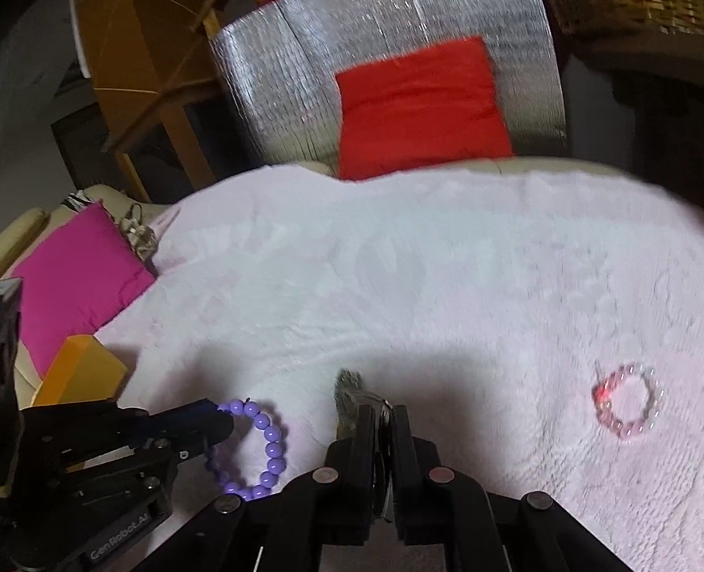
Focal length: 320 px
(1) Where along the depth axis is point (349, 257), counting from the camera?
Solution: 32.1 cm
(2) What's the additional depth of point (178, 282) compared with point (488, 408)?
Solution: 35.4 cm
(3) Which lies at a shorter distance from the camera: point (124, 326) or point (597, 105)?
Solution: Point (124, 326)
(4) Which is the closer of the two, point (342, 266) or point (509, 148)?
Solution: Point (342, 266)
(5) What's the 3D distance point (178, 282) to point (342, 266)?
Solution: 35.3 cm
